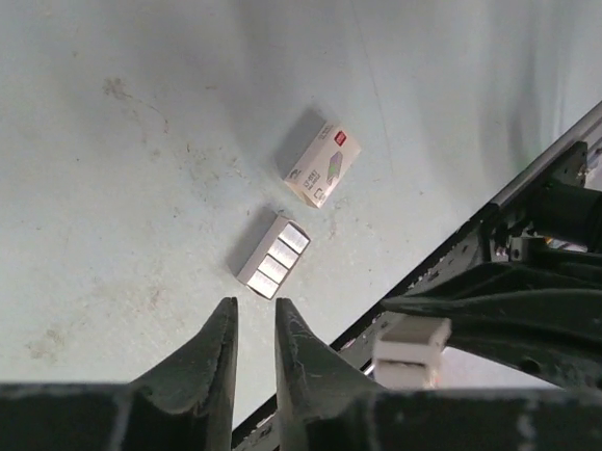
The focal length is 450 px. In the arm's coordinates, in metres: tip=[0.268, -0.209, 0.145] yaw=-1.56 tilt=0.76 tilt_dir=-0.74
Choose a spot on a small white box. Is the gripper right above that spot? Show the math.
Small white box: pixel (332, 153)
Going straight down, the gripper lands at: (128, 212)
Error right in the image ~ 0.139 m
Error up in the image ~ 0.025 m
Image right, in the arm's axes = (cos(yaw), sin(yaw)) = (cos(-1.56), sin(-1.56)) = (0.011, -1.000)
Image up, in the arm's axes = (-sin(yaw), cos(yaw)) = (1.000, 0.011)
Move = error right * image right + error up * image up = 0.139 * (0.011, -1.000) + 0.025 * (1.000, 0.011) = (0.027, -0.139) m
Goal = tip + move = (0.268, -0.209) + (0.027, -0.139) = (0.295, -0.348) m
Length of the move = sqrt(0.027**2 + (-0.139)**2) = 0.142 m
Lined up (within 0.02 m)? 0.142 >= 0.02, so no
